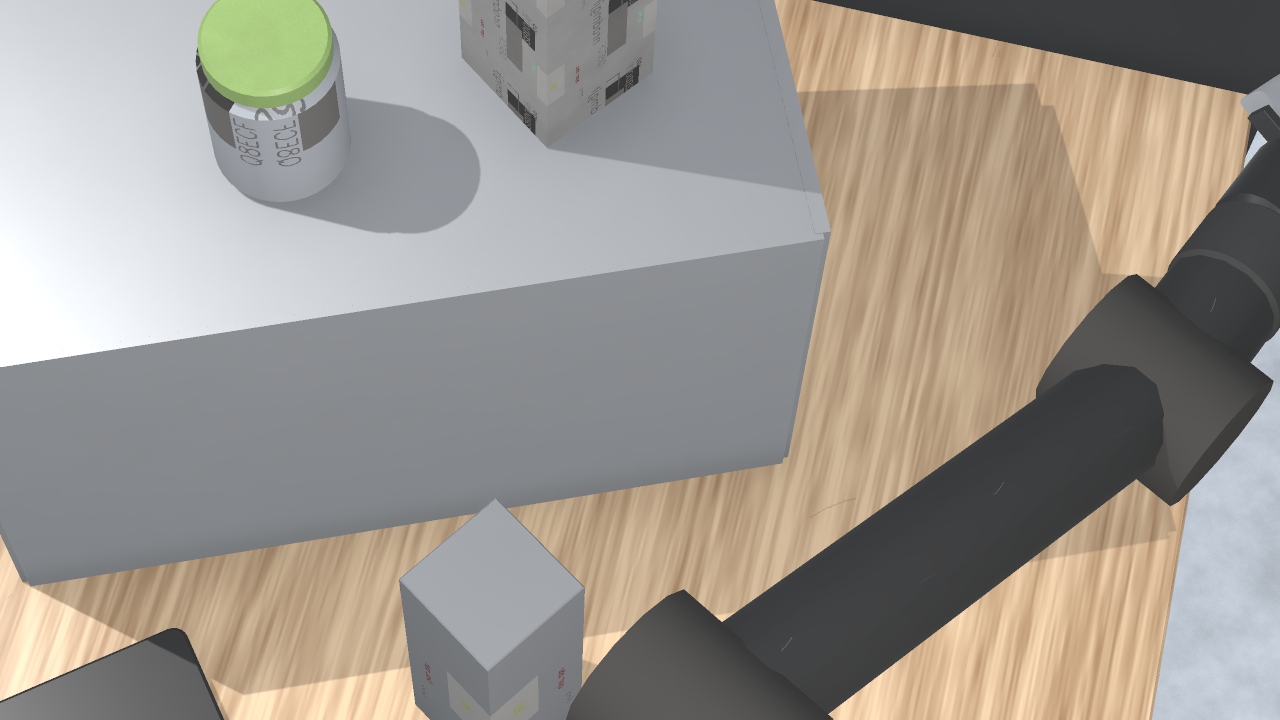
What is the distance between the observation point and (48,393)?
145.5 cm

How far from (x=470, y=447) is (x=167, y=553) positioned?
20.0 cm

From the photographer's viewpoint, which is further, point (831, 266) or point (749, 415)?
point (831, 266)

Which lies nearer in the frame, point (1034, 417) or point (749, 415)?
point (1034, 417)

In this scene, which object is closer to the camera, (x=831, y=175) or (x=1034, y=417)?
(x=1034, y=417)

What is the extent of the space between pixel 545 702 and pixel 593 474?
16.4cm

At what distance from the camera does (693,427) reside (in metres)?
1.651

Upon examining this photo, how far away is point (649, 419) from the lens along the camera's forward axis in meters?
1.628

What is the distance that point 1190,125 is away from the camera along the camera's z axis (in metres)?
1.836

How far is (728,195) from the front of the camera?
4.830ft

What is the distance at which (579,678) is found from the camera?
1.597 m

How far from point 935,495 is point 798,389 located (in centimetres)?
32.0

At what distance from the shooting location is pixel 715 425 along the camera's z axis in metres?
1.654

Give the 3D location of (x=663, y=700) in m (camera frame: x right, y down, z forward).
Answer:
(0.010, 0.145, 1.214)

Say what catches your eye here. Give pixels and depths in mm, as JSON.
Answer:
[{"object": "jar", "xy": [273, 96], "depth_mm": 1368}]

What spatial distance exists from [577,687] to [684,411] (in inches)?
6.61

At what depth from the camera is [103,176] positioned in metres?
1.466

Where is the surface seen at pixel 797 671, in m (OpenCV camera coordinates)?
(0.069, 0.136, 1.246)
